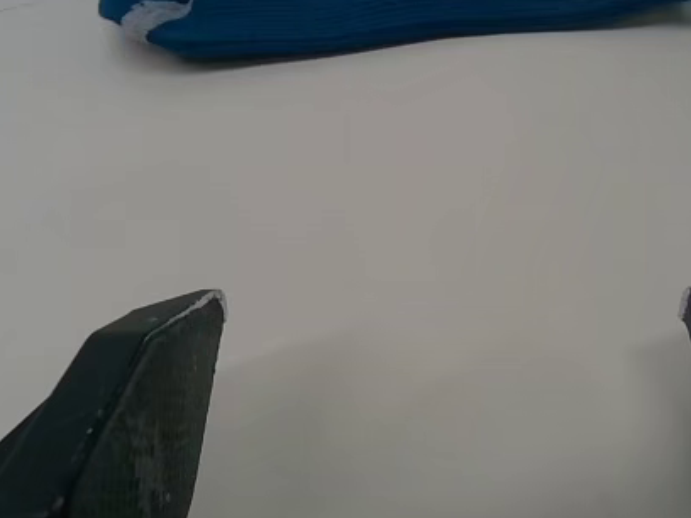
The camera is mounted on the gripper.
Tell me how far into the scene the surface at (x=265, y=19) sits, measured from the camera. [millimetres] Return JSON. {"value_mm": 196}
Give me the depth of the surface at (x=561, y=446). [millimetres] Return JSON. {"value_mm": 101}
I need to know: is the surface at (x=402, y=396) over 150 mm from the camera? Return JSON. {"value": false}
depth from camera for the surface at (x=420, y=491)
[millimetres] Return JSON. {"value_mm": 100}
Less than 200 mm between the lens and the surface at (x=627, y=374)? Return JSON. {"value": true}
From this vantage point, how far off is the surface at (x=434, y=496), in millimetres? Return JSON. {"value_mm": 99}
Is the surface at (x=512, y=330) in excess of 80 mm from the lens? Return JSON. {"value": true}
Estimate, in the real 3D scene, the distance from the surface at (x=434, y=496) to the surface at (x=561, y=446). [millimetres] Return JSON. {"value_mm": 21}
